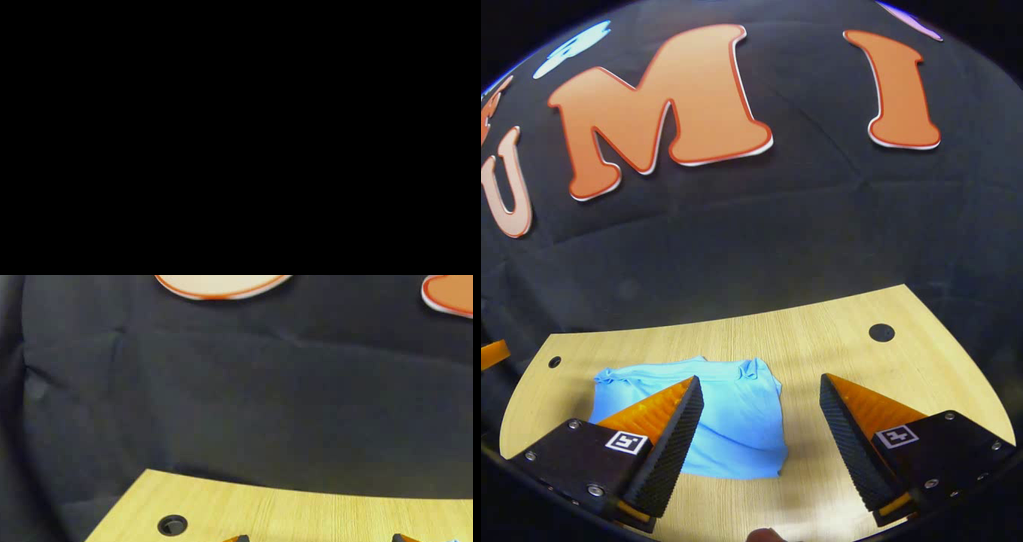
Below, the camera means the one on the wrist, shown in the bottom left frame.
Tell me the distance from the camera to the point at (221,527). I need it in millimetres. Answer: 461mm
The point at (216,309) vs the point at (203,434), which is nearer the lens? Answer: the point at (216,309)
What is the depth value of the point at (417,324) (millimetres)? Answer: 309mm
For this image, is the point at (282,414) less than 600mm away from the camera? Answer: yep
